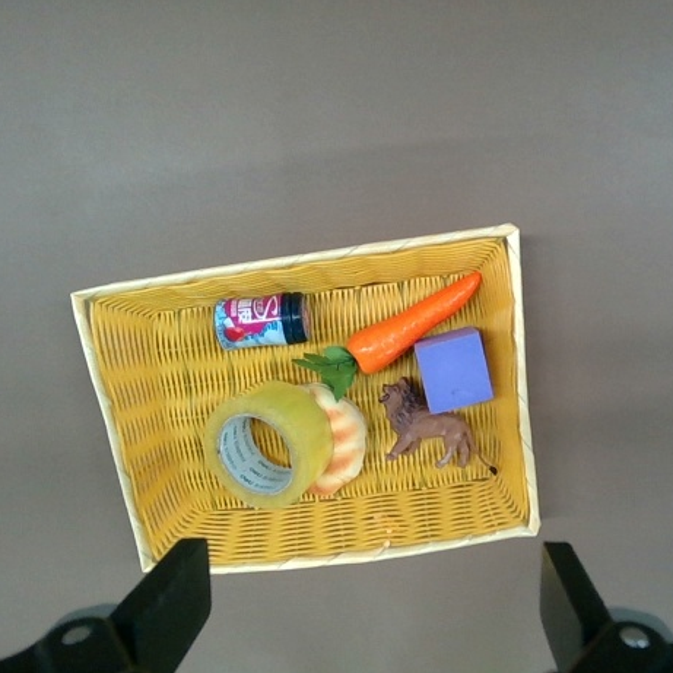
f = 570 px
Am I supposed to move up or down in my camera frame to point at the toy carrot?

Should be up.

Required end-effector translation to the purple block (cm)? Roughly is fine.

Approximately 4 centimetres to the right, 1 centimetre up and 34 centimetres forward.

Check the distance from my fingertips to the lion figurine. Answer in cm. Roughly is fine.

Something like 38 centimetres.

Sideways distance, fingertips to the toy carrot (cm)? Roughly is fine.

About 2 centimetres to the left, I think.

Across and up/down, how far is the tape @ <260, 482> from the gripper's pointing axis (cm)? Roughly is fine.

The alignment correction needed for the tape @ <260, 482> in the gripper frame is 14 centimetres to the left and 11 centimetres down.

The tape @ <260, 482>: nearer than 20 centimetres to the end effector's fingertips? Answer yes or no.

no

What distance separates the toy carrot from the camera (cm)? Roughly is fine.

Looks like 52 centimetres.

